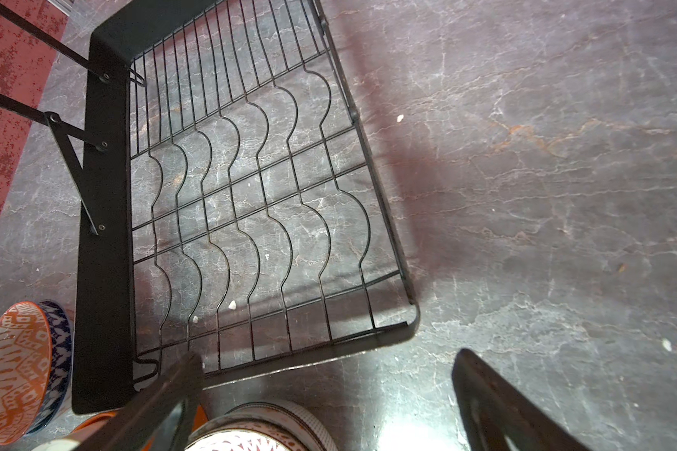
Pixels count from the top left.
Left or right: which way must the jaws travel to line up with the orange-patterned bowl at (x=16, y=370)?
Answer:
Left
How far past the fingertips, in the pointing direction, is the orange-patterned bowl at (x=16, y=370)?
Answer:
3.2 inches
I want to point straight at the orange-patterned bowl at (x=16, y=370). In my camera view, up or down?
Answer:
Down
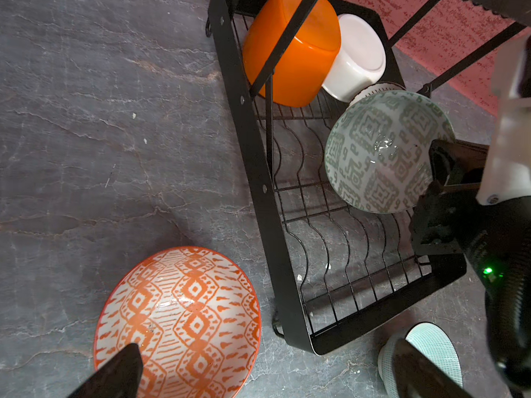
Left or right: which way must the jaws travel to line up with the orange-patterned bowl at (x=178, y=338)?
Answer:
Left
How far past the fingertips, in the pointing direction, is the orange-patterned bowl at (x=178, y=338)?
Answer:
3.6 inches
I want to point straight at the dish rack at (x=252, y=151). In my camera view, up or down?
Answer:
Up
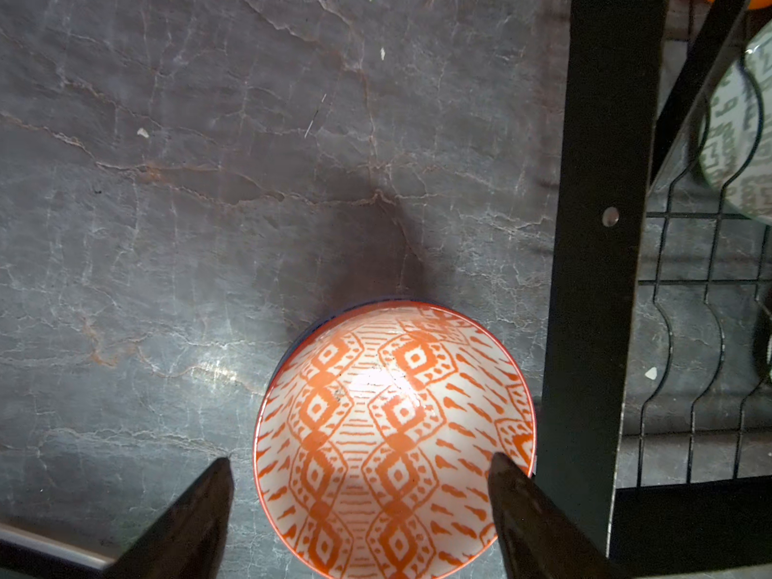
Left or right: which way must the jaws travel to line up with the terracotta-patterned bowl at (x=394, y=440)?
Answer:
Right
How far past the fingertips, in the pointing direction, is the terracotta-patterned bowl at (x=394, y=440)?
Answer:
2.5 inches
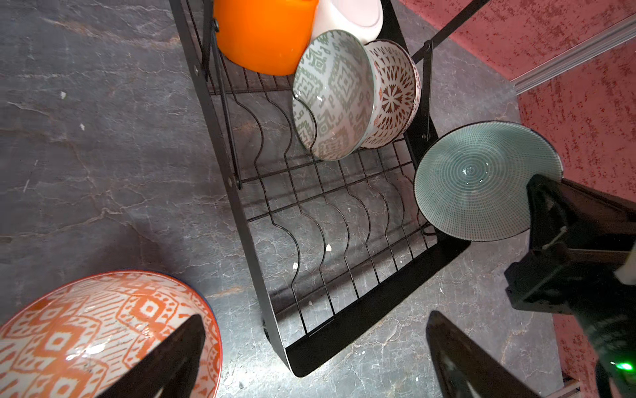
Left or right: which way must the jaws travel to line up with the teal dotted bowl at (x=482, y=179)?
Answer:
Right
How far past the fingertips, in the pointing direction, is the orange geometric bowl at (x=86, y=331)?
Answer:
1.5 inches
